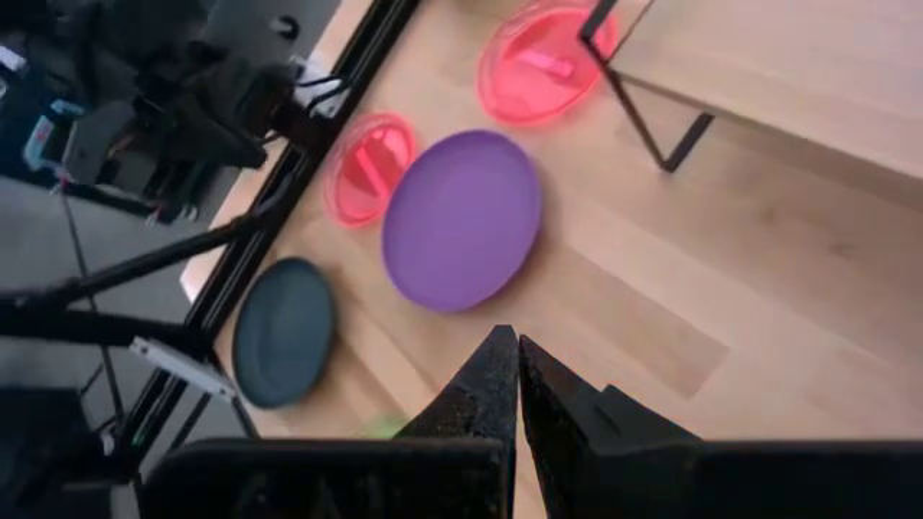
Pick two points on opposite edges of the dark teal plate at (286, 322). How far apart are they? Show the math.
Actual span ≈ 18.8 cm
Opposite edges: (264, 406), (303, 260)
Apparent span = √((303 − 264)² + (406 − 260)²) = 151 px
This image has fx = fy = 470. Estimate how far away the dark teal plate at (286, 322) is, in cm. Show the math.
Distance = focal length × actual span ÷ apparent span = 470 × 18.8 ÷ 151 = 58.5 cm
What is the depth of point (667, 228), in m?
0.386
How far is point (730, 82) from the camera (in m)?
0.244
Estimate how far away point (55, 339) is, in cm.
56.2
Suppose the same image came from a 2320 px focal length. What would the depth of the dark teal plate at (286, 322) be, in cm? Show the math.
Distance = focal length × actual span ÷ apparent span = 2320 × 18.8 ÷ 151 = 288.8 cm
